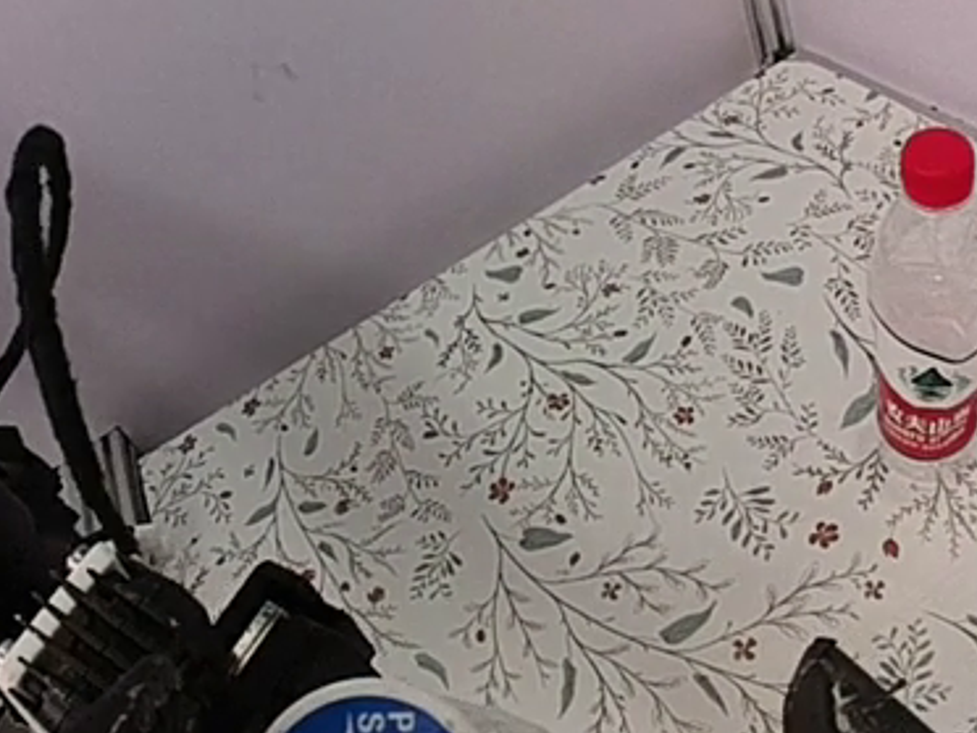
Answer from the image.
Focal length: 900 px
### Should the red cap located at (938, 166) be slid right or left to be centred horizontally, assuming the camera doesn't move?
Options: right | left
left

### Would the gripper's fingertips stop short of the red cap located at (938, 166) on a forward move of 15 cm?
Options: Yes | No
Yes

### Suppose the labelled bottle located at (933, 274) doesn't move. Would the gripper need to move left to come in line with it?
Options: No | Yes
No

